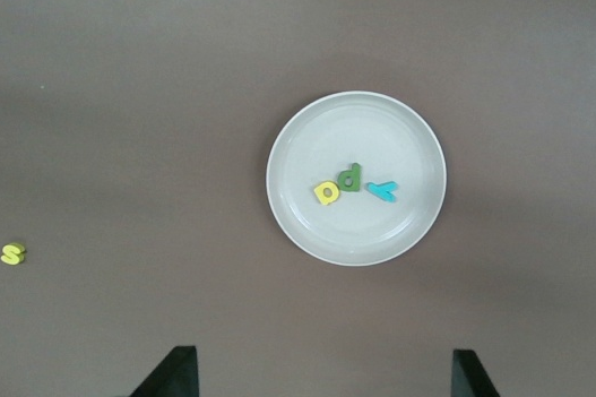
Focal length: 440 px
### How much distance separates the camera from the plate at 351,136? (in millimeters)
About 488 millimeters.

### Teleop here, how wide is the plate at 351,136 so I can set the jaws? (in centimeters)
About 19.8 centimeters.

